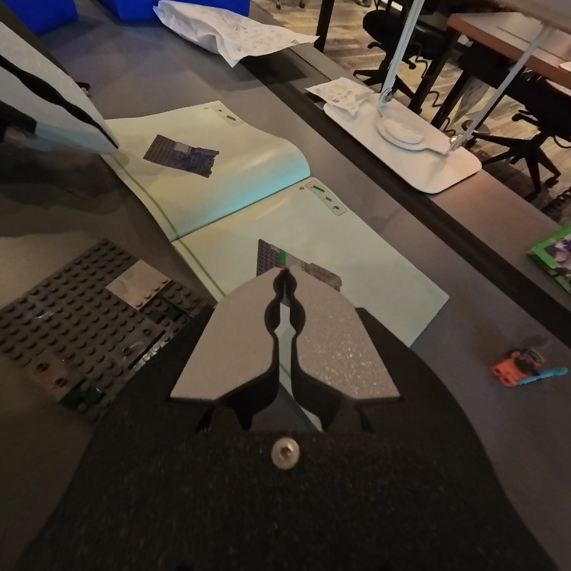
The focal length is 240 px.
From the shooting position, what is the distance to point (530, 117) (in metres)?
1.542

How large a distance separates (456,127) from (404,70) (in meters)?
0.946

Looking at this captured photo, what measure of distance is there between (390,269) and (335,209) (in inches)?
3.47

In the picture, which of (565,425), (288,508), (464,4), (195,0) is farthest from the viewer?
(464,4)

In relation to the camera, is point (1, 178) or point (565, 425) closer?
point (565, 425)

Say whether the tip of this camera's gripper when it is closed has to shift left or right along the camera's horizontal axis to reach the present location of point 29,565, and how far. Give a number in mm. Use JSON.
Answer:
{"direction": "left", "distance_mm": 42}

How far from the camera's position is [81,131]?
0.202m

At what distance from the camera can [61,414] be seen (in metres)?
0.141

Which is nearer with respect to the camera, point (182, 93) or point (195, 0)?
point (182, 93)

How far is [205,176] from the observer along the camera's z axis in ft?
0.760

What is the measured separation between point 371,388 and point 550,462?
223 millimetres

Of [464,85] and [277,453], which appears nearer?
[277,453]

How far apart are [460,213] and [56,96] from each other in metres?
0.426

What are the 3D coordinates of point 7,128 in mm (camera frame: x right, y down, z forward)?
(-220, -124, 190)

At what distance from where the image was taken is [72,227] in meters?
0.203

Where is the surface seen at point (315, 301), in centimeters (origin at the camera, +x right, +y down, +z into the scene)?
(1.3, 0.7, 10.0)

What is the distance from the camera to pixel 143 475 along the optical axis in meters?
0.046

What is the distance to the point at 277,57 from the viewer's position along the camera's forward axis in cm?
44.3

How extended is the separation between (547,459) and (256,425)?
0.214 meters

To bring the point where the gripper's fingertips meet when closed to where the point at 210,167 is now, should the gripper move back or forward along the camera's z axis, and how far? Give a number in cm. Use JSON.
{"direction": "forward", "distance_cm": 9.7}

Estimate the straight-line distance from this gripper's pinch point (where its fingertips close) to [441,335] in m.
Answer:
0.161

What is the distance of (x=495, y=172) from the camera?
5.845ft

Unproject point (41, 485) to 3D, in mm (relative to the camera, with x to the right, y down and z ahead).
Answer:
(-128, 105, 126)

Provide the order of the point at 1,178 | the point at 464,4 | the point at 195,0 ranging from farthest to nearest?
the point at 464,4 > the point at 195,0 > the point at 1,178

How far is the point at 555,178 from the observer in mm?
1762

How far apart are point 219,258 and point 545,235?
16.10 inches

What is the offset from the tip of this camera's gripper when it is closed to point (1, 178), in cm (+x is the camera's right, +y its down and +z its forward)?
(-25.6, -8.8, 7.1)
